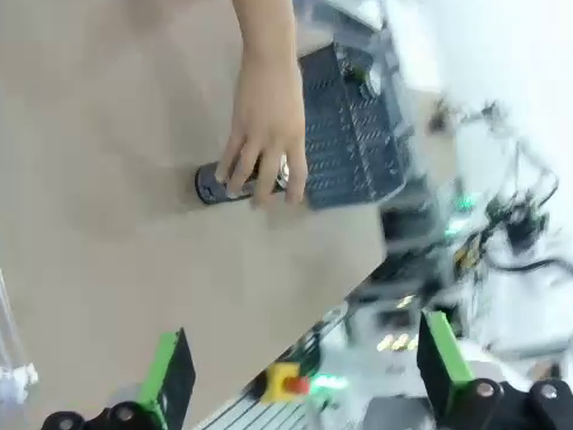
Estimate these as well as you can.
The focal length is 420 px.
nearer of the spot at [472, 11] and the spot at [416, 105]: the spot at [416, 105]
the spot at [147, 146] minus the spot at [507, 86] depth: -3.39 m
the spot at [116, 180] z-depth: 0.44 m
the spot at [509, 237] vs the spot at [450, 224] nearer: the spot at [509, 237]
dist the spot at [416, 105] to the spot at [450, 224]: 0.76 m
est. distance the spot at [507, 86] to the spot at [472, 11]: 0.90 m
